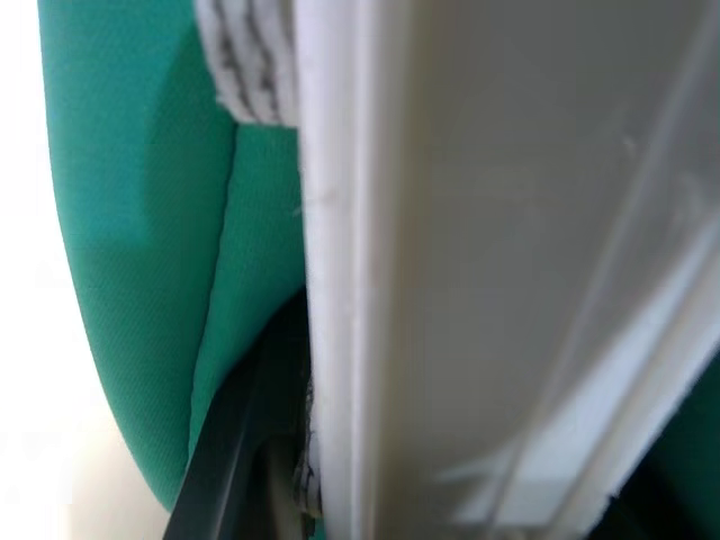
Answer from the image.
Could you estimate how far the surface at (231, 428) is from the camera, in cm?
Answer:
6 centimeters
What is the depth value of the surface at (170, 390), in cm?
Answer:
8 centimeters
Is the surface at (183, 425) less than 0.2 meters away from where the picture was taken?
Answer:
yes
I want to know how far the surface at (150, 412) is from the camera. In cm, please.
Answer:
8 centimeters
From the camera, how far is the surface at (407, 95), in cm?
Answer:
5 centimeters
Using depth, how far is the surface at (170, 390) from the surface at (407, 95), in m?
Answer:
0.06 meters
